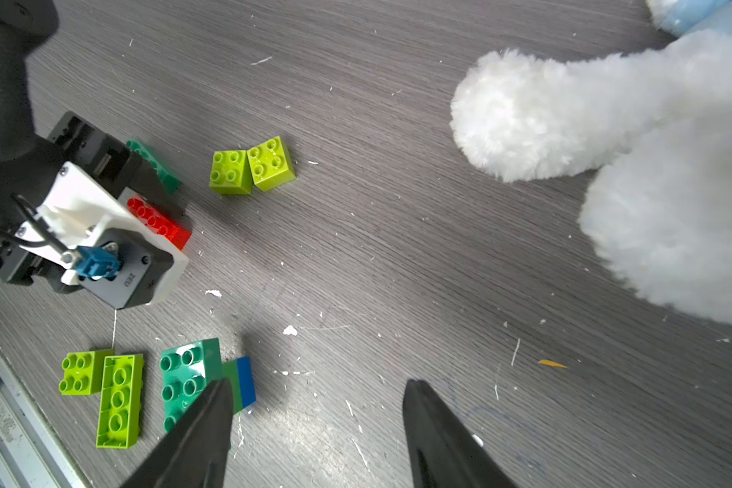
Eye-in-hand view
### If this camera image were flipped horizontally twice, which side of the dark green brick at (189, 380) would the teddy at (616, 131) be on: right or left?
Right.

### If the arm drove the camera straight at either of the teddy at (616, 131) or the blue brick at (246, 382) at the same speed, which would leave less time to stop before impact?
The teddy.

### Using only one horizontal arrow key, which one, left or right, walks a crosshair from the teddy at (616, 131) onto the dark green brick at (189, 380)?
Left.

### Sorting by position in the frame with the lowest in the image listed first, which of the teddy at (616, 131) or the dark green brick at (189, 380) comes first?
The dark green brick.

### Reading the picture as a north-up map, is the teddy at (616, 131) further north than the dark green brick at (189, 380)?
Yes.

